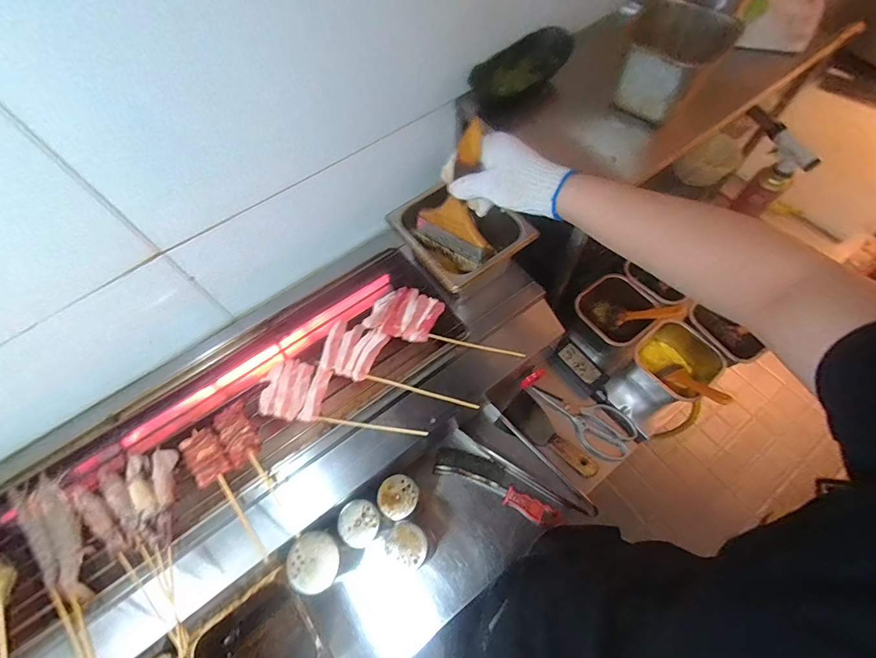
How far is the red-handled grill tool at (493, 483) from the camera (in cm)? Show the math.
Edges: (436, 454), (560, 516)
Physical size across the line of sight: about 24.8 cm
Apparent size = sqrt((560 - 436)^2 + (516 - 454)^2) = 139 px
Focal length: about 400 px
Distance from the camera = focal length * physical size / apparent size = 400 * 24.8 / 139 = 71.4 cm
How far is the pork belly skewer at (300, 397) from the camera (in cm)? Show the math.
Edges: (261, 392), (427, 433)
Physical size across the line of sight: about 24.6 cm
Apparent size = sqrt((427 - 261)^2 + (433 - 392)^2) = 171 px
Distance from the camera = focal length * physical size / apparent size = 400 * 24.6 / 171 = 57.5 cm
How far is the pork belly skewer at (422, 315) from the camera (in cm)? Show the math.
Edges: (375, 301), (525, 357)
Physical size across the line of sight: about 24.3 cm
Apparent size = sqrt((525 - 375)^2 + (357 - 301)^2) = 160 px
Distance from the camera = focal length * physical size / apparent size = 400 * 24.3 / 160 = 60.8 cm
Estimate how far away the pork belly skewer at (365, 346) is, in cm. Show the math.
Edges: (323, 349), (479, 406)
Physical size across the line of sight: about 24.5 cm
Apparent size = sqrt((479 - 323)^2 + (406 - 349)^2) = 166 px
Distance from the camera = focal length * physical size / apparent size = 400 * 24.5 / 166 = 59.0 cm
